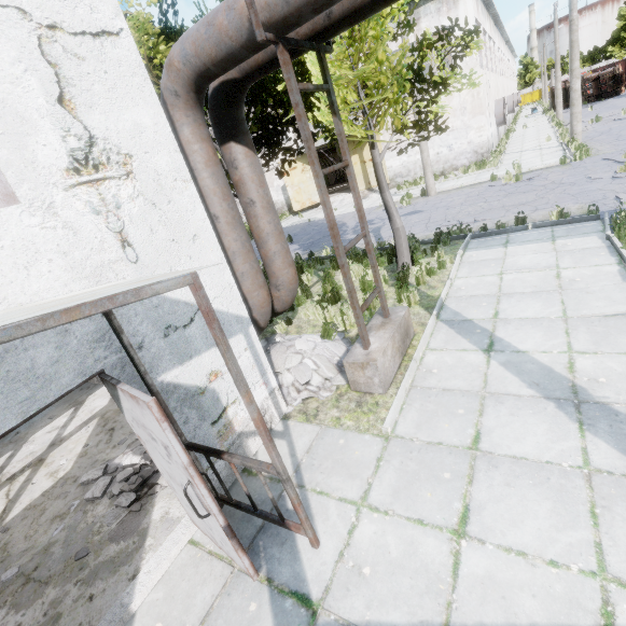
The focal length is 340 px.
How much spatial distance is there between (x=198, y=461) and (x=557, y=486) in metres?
3.74

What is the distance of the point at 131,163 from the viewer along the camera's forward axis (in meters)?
3.62

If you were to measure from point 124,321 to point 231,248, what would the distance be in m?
2.36

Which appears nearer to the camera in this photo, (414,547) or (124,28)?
(414,547)

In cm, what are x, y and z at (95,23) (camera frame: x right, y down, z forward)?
(-218, -290, 334)

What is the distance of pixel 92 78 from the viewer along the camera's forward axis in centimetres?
331

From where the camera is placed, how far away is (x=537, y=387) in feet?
14.9

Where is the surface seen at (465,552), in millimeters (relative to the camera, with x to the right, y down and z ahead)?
(1347, 2107, 3116)

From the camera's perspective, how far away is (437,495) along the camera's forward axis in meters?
3.65

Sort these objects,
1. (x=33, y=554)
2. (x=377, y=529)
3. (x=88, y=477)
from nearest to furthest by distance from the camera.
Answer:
(x=377, y=529) < (x=33, y=554) < (x=88, y=477)

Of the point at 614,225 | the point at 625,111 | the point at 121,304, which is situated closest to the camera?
the point at 121,304

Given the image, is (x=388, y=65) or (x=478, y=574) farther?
(x=388, y=65)

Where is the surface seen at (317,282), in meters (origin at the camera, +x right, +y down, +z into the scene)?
(0.13, -0.98, 11.04)

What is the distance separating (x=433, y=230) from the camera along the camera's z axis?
12364 millimetres

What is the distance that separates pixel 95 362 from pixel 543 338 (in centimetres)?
596

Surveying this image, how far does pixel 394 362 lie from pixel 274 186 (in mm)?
27318

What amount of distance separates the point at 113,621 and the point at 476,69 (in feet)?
85.8

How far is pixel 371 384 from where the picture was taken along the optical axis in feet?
17.4

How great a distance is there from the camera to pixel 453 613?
2771 mm

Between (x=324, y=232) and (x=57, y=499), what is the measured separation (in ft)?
50.6

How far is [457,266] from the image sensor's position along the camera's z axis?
865cm

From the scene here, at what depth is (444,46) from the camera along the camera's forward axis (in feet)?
26.4

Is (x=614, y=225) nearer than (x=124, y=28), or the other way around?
(x=124, y=28)
